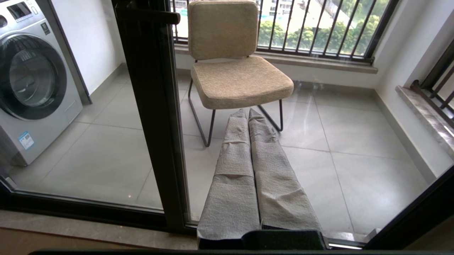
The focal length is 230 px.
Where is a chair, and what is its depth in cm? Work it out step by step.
Pixel: (232, 67)
Edges: (191, 73), (283, 72)
Span in the image = √((283 - 191)² + (73 - 72)²) = 92 px
Real span ≈ 65.4 cm
Distance from the camera = focal length × real span / span in the image = 230 × 65.4 / 92 = 163.5 cm
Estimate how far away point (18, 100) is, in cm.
124.1
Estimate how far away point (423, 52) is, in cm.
165.2
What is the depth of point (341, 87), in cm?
221.6
